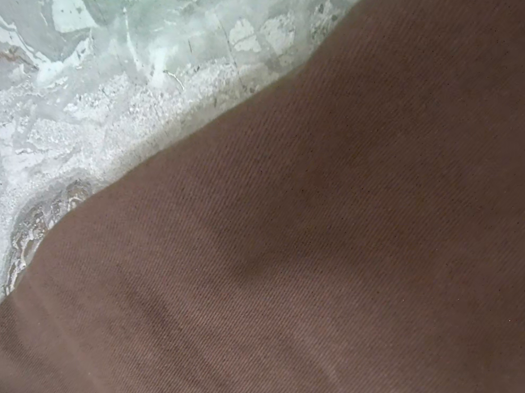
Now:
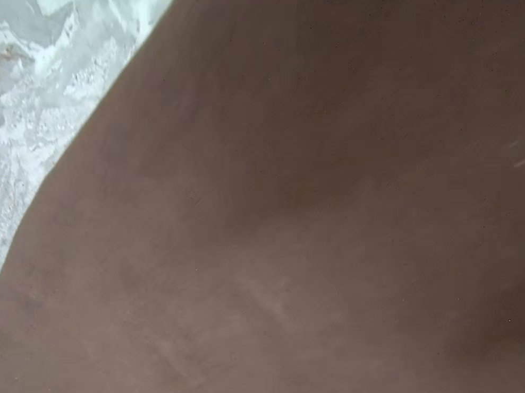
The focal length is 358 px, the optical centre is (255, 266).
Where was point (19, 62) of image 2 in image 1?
[21, 66]
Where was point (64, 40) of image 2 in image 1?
[73, 60]
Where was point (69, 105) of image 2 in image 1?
[67, 122]
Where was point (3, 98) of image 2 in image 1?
out of view
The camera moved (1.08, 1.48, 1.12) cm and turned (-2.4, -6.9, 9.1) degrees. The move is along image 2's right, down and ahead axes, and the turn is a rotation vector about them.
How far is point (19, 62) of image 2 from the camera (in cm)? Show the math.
Match in image 1: (21, 66)
Lens distortion: small, but non-square pixels can throw off triangulation
Depth: about 21.4 cm
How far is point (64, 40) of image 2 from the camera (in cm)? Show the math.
Match in image 1: (73, 60)
Lens distortion: small, but non-square pixels can throw off triangulation
Depth: about 19.2 cm
